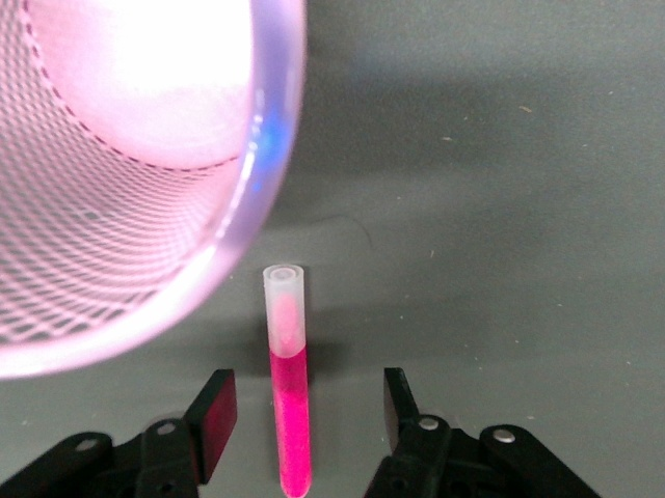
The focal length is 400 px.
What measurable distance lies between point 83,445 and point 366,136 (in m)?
0.123

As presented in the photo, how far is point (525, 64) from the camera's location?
13.0 centimetres

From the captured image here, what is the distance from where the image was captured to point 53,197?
0.099m

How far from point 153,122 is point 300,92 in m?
0.050

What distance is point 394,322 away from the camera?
173 mm

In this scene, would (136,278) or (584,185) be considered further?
(584,185)

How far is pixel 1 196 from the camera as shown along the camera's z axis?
3.50 inches

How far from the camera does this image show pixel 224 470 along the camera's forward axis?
210 mm

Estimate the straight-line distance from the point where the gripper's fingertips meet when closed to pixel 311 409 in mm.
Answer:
32

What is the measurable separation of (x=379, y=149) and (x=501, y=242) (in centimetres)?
6.2

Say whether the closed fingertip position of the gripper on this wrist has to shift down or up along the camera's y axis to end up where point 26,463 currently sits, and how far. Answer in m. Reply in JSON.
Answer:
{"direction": "down", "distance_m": 0.044}

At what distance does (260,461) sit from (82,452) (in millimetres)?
124

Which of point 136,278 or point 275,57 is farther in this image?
point 136,278

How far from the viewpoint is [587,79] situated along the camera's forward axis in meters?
0.133

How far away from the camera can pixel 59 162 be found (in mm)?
112

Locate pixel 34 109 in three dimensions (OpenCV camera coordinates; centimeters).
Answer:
(-8.7, -4.2, 11.6)

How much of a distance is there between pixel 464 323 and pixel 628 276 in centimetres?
7.0

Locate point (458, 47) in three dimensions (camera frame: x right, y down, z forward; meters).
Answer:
(0.039, -0.066, 0.127)

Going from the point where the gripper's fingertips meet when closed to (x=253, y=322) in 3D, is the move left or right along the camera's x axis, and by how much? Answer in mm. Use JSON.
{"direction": "left", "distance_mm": 25}

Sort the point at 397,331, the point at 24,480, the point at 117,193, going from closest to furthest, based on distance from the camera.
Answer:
the point at 24,480 → the point at 117,193 → the point at 397,331

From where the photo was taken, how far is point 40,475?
0.308ft

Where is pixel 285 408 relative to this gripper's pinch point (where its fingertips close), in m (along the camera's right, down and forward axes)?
(-0.012, 0.006, 0.013)

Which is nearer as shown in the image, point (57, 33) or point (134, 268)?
point (134, 268)

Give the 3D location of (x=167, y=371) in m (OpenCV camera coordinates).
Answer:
(-0.076, 0.053, 0.180)

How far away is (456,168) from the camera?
14.5 centimetres

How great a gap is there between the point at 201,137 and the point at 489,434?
0.413 ft

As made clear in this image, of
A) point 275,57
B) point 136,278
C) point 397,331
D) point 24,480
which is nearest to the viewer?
point 275,57
